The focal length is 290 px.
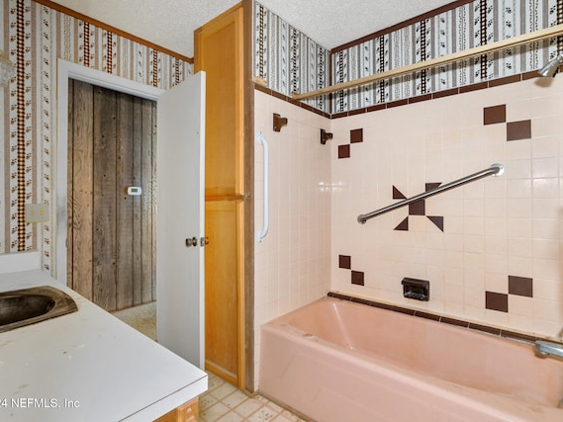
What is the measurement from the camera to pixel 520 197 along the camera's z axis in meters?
1.53

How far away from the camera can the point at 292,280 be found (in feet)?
6.49

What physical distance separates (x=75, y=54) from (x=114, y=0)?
1.36ft

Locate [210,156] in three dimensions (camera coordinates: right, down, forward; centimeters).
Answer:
(-48, -37, 200)

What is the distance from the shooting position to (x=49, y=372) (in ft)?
2.08

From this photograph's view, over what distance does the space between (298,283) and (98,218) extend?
78.3 inches

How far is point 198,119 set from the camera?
69.5 inches

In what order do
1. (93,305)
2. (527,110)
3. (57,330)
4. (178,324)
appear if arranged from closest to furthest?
(57,330) < (93,305) < (527,110) < (178,324)

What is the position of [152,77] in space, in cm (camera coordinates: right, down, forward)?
(-98, -102, 227)

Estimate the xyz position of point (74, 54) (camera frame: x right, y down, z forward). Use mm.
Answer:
(-1288, -976, 1868)

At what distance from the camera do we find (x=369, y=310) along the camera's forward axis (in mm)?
1964

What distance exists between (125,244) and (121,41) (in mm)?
1782

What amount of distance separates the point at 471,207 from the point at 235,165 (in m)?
1.41

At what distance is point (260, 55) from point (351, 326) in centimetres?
186

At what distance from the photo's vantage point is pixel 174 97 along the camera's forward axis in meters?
1.99

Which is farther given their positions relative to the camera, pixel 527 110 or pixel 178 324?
pixel 178 324

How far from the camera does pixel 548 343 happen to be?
4.11 ft

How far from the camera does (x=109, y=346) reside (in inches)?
28.9

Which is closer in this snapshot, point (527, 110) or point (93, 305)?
point (93, 305)

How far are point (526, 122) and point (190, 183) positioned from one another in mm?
1895

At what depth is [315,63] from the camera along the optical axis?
2190mm

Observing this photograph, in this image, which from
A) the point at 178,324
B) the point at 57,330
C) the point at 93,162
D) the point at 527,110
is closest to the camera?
the point at 57,330

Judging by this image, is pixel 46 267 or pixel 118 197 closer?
pixel 46 267
